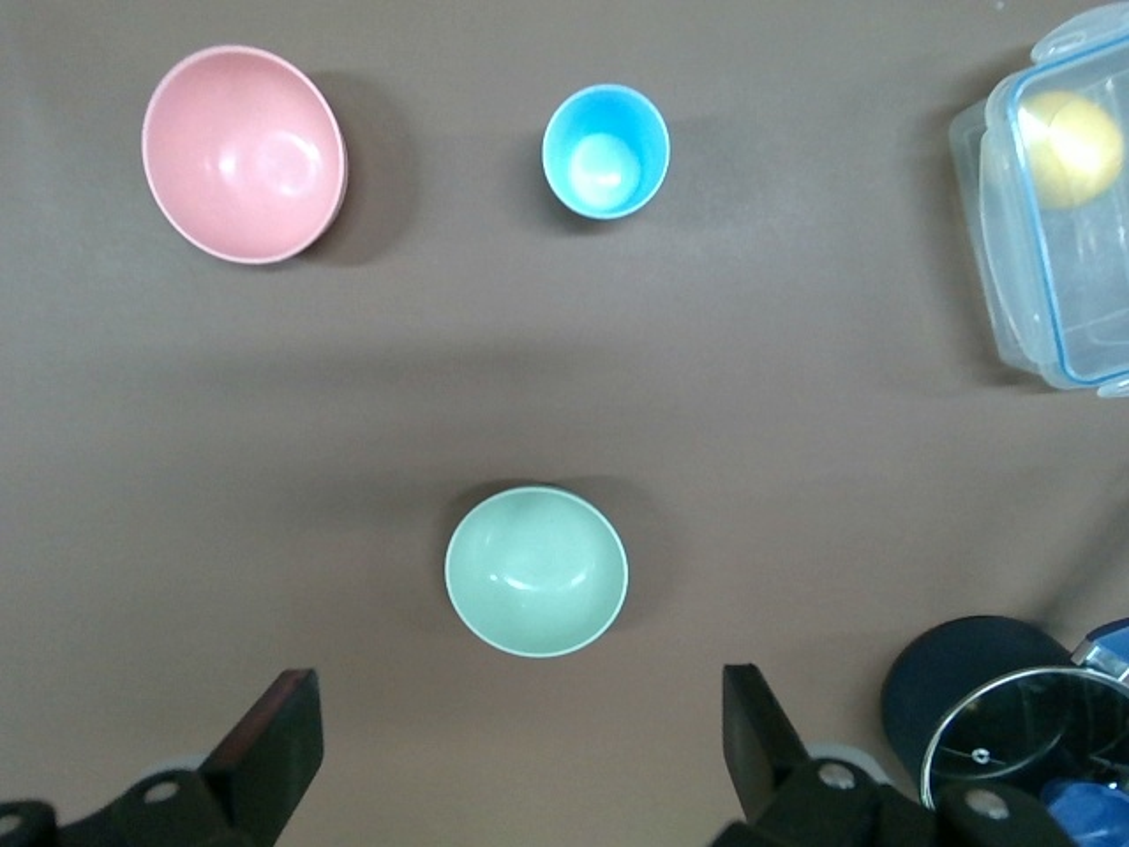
the blue bowl at <605, 149> width estimate ... 8.3 cm
distance camera to the blue bowl at <605, 149> ... 47.5 cm
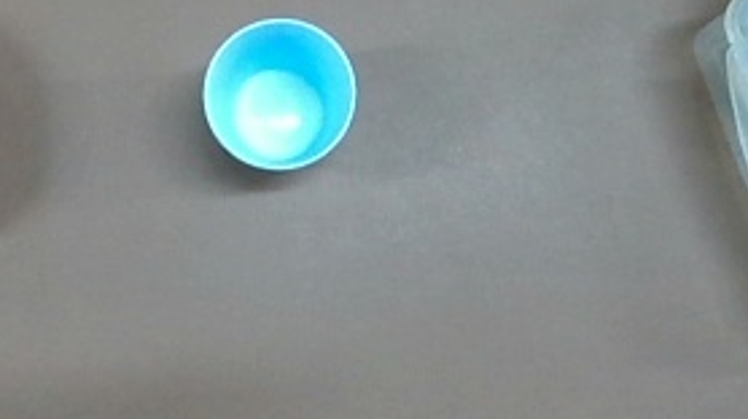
the round matte medium-blue bowl at <281, 81> width estimate ... 8.3 cm
distance camera to the round matte medium-blue bowl at <281, 81> ... 59.5 cm
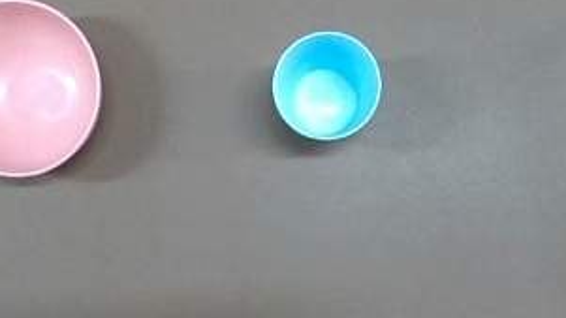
distance camera to the blue bowl at <326, 78> ... 58.5 cm
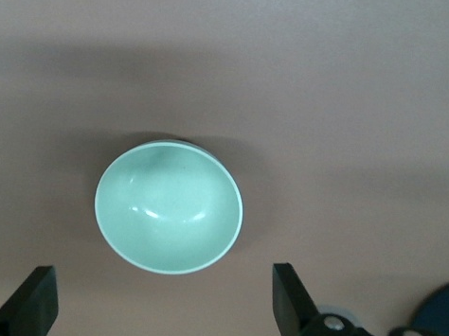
distance camera to the paler mint-green bowl at <170, 203> ... 38.4 cm
